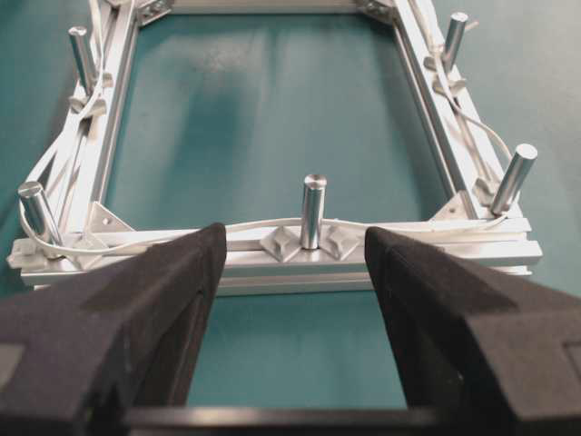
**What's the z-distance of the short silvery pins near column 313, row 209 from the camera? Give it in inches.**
12.3 inches

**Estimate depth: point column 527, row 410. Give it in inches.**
3.3 inches

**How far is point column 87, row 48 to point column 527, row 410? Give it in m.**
0.389 meters

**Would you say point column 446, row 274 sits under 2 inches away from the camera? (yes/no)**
no

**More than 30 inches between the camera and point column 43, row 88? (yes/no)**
no

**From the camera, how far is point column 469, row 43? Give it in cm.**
53.9 centimeters

